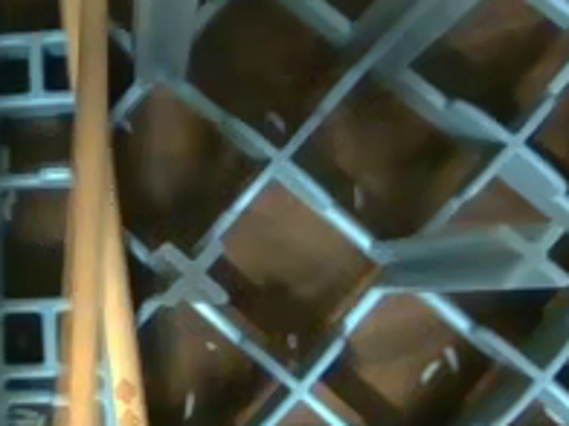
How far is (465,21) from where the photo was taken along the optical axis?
0.841 feet

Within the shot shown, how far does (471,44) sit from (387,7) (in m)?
0.049

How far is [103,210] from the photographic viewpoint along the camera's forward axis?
0.214m

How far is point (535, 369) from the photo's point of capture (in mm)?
230

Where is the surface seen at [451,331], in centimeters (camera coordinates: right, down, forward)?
(3.8, 2.9, 25.1)

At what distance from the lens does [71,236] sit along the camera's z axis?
0.218 meters

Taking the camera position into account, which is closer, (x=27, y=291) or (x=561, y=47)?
(x=27, y=291)

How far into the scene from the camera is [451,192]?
24.4 centimetres

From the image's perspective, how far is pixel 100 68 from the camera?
220 mm

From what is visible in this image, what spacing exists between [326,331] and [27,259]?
7.4 cm

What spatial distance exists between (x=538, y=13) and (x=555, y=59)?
0.012 m

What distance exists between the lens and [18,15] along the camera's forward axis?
0.240 metres

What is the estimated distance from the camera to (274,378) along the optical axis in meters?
0.243

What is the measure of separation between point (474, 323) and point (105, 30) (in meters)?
0.109

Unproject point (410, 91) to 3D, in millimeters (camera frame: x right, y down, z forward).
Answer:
(28, -30, 242)

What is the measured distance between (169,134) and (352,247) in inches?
2.10

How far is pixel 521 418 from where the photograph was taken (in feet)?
0.802

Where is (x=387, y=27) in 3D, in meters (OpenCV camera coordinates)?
(0.021, -0.041, 0.219)

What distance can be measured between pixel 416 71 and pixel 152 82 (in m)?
0.068
